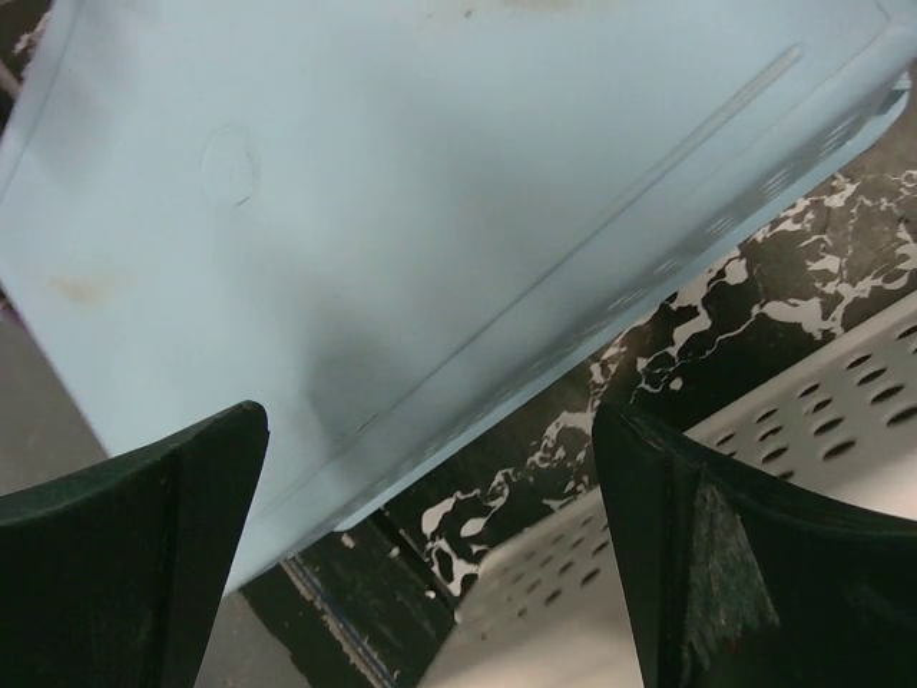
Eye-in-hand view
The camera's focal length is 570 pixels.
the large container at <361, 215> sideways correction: 1.7 cm left
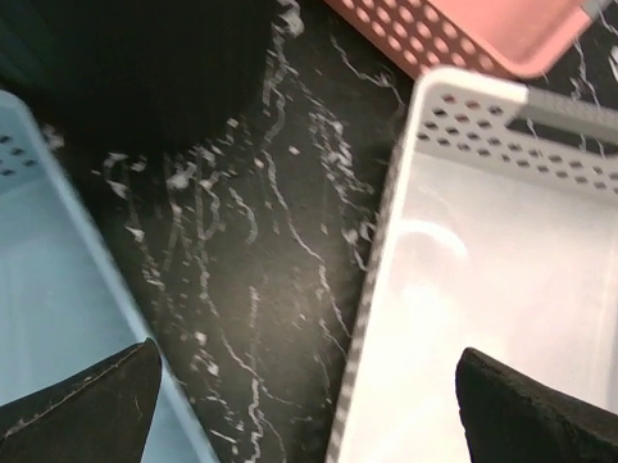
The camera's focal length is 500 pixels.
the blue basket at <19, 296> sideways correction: 18.7 cm left
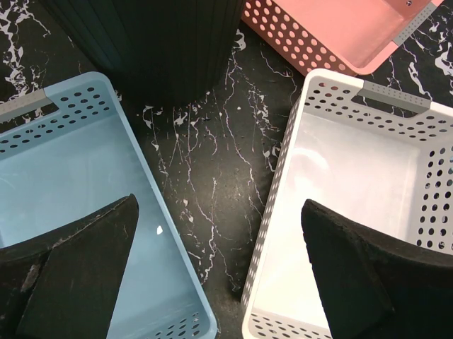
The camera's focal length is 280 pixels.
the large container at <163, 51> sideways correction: 5.0 cm left
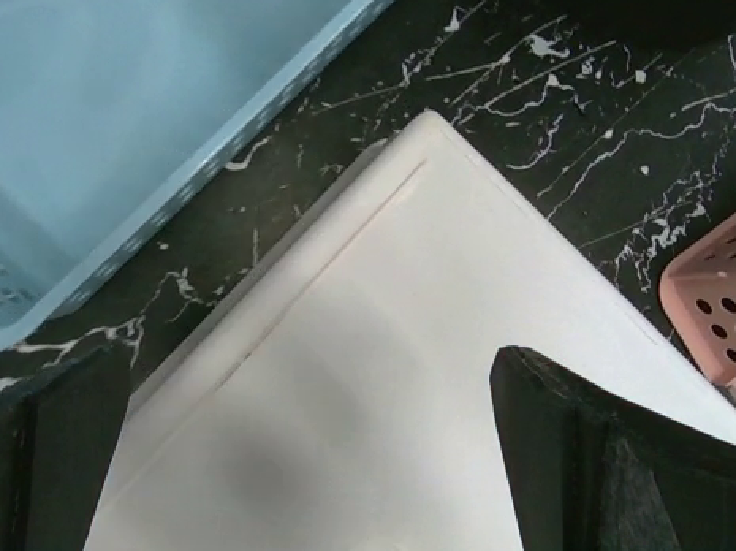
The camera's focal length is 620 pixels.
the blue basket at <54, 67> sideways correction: 11.6 cm left
